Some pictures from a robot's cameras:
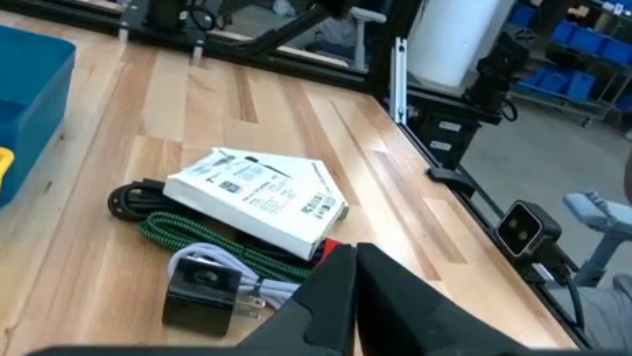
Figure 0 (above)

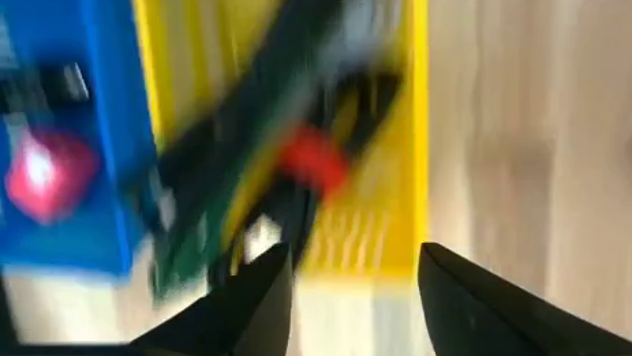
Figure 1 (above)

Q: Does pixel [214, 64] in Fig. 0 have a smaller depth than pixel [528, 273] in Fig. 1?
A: no
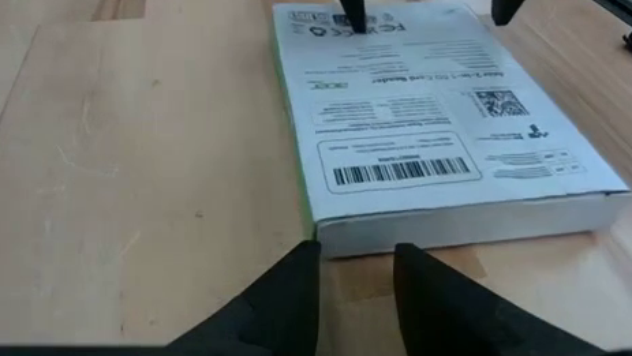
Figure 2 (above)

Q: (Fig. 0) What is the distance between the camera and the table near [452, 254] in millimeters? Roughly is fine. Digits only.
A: 421
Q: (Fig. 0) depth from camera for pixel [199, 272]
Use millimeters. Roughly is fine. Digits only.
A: 259
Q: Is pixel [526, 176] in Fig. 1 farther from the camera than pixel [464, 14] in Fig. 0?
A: no
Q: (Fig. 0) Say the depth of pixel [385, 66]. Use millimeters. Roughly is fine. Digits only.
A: 784
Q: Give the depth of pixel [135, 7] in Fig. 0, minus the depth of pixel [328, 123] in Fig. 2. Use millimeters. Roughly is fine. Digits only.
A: 589
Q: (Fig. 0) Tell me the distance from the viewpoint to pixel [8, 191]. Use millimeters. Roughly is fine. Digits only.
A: 294
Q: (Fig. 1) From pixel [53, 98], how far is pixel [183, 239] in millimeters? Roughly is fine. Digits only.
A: 120
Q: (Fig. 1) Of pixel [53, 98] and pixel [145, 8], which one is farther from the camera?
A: pixel [53, 98]
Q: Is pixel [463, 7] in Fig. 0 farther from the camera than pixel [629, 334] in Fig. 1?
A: yes
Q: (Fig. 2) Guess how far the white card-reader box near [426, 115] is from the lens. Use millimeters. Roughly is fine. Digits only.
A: 135
